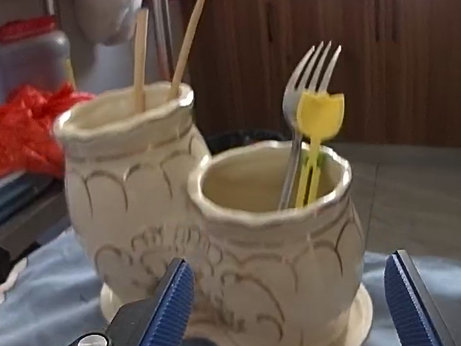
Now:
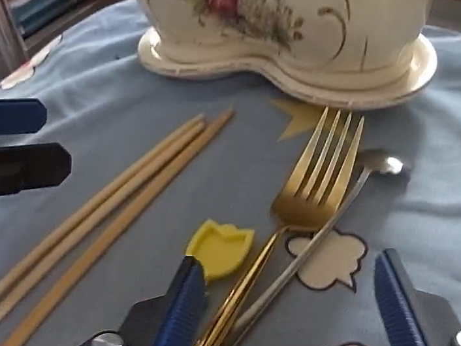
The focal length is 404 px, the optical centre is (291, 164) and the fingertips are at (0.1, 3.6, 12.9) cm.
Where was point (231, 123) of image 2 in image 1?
out of view
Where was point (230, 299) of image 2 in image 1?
out of view
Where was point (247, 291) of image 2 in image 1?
out of view
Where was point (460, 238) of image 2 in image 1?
out of view
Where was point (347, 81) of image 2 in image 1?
out of view
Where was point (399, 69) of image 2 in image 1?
[337, 331]
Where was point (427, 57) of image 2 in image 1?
[363, 310]
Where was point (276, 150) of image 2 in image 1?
out of view
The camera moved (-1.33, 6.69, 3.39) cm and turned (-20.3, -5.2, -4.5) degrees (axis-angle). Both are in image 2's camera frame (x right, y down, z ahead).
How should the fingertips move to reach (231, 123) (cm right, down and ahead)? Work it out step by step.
In image 1: out of view, so can't triangulate
Depth: about 21.1 cm
Right of the camera = (x - centre x) * depth / focal length = (231 - 291) * 21.1 / 404 = -3.1 cm
Down from the camera = (y - centre y) * depth / focal length = (123 - 164) * 21.1 / 404 = -2.1 cm
Offset = (right, down, depth) - fingertips = (-3.1, -2.1, 21.1) - (0.1, 3.6, 12.9) = (-3.2, -5.7, 8.2) cm
Between the fingers? no
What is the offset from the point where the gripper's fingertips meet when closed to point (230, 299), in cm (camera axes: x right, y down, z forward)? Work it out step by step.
In image 1: out of view, so can't triangulate
Depth: about 13.6 cm
Right of the camera: about -2.2 cm
Down from the camera: about 4.8 cm
Offset = (right, down, depth) - fingertips = (-2.2, 4.8, 13.6) - (0.1, 3.6, 12.9) = (-2.3, 1.2, 0.7) cm
Between the fingers? maybe
